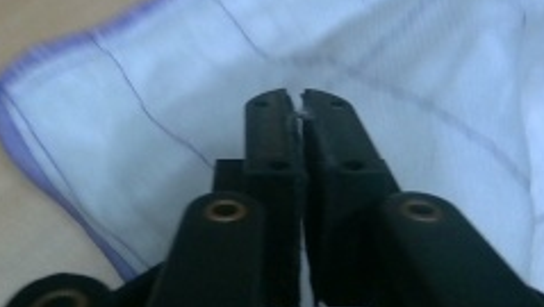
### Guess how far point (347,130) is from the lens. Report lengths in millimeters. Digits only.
93

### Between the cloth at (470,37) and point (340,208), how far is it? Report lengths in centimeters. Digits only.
12.0

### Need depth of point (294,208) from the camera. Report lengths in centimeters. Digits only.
8.2

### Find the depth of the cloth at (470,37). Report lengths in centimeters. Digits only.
17.3

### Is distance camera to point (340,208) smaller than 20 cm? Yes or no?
Yes

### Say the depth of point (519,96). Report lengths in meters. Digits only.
0.168

